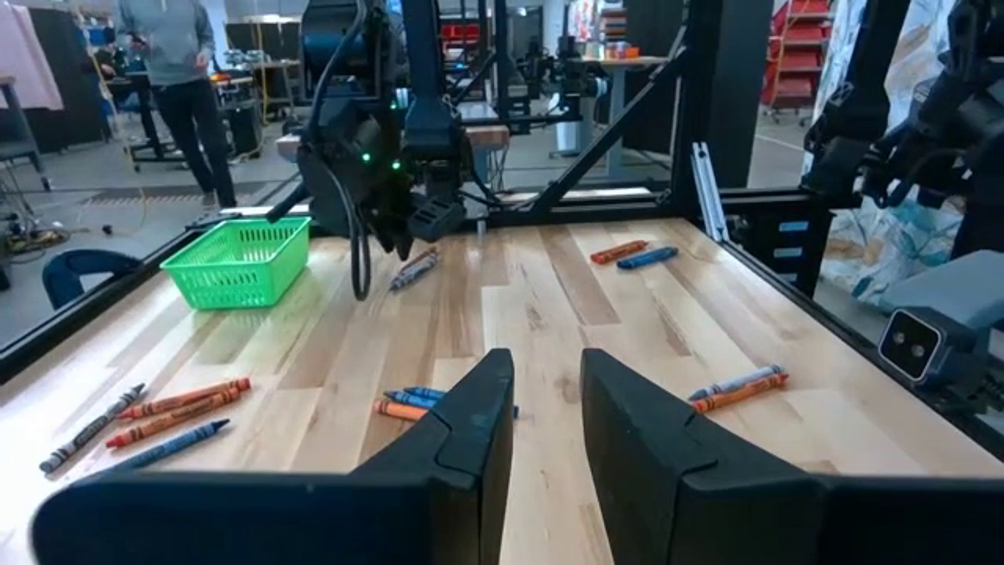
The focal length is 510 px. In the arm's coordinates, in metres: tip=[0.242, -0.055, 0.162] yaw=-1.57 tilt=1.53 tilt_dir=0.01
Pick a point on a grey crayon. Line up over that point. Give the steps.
Grey crayon: pixel (99, 422)
Going straight down, the gripper lands: below the picture
Offset right in the picture ≈ -0.317 m
Offset up in the picture ≈ 0.206 m
Picture right, in the arm's axes = (cos(yaw), sin(yaw)) = (cos(-1.57), sin(-1.57)) = (0.001, -1.000)
Picture up, in the arm's axes = (-sin(yaw), cos(yaw)) = (1.000, 0.001)
Move = offset right · picture right + offset up · picture up = -0.317 · (0.001, -1.000) + 0.206 · (1.000, 0.001) = (0.206, 0.317) m
New position = tip + move = (0.242, -0.055) + (0.206, 0.317) = (0.448, 0.262) m
Distance to move = √(0.206² + 0.317²) = 0.378 m
Lined up to begin with (within 0.02 m)? 0.378 ≥ 0.02, so no
